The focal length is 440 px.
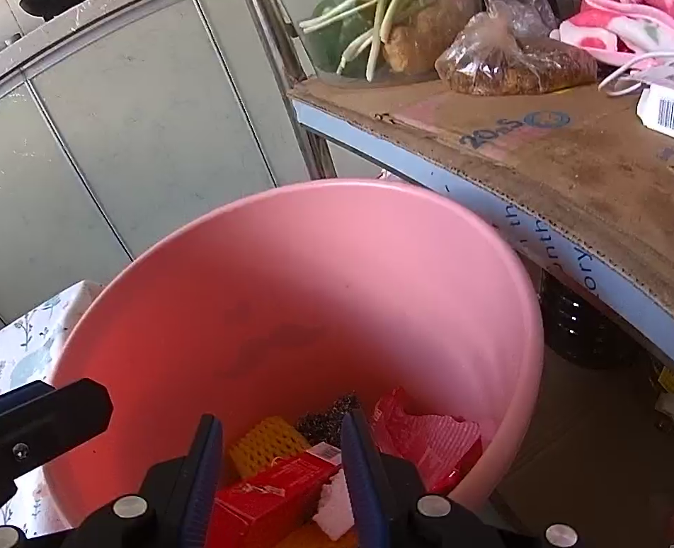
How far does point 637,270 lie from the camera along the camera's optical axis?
0.150 m

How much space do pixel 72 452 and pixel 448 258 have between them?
20.4 cm

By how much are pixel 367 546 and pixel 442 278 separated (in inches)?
6.76

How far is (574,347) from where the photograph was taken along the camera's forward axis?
515 millimetres

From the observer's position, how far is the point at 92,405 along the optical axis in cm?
11.7

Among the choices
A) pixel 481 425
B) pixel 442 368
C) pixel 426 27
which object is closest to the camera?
pixel 481 425

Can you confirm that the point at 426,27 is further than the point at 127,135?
No

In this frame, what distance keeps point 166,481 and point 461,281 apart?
6.77 inches

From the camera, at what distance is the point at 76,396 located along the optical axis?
113 millimetres

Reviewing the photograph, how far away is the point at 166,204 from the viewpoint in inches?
37.58

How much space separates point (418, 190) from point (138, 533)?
0.195 metres

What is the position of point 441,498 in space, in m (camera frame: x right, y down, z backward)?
(0.022, 0.044, -0.078)

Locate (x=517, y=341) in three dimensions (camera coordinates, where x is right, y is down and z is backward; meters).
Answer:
(0.066, 0.023, -0.148)

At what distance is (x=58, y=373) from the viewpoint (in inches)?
7.05

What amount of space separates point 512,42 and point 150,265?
0.316 m

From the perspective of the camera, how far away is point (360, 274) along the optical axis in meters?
0.276

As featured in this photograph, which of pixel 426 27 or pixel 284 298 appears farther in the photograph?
pixel 426 27

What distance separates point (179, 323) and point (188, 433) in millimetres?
74

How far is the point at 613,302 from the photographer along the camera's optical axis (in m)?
0.178

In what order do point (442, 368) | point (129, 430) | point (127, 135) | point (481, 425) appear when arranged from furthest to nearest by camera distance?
point (127, 135) → point (442, 368) → point (481, 425) → point (129, 430)

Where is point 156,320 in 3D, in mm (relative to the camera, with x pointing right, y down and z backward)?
(-108, 27, -247)

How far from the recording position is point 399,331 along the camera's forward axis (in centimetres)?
28.8
